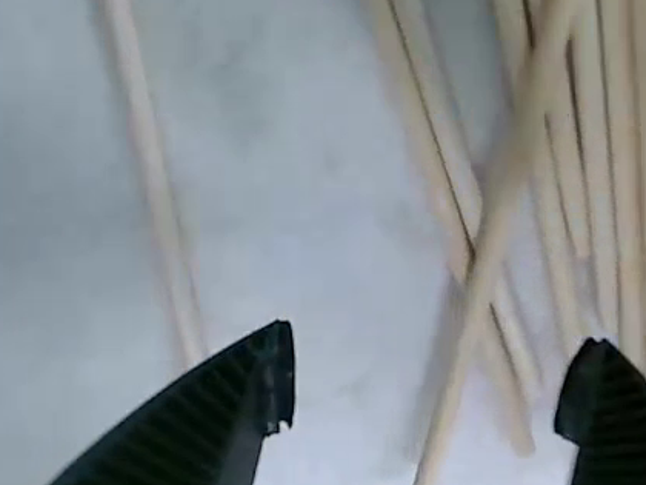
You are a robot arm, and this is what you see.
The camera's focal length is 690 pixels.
The Euclidean distance from the surface at (289, 245) to the surface at (73, 334) measures 6 centimetres.
Seen from the camera, the surface at (359, 427) lies at a depth of 18 centimetres.
Along the camera's viewing axis, the surface at (73, 334) is 17 centimetres out.
The range from the camera to the surface at (289, 245) is 16 centimetres.
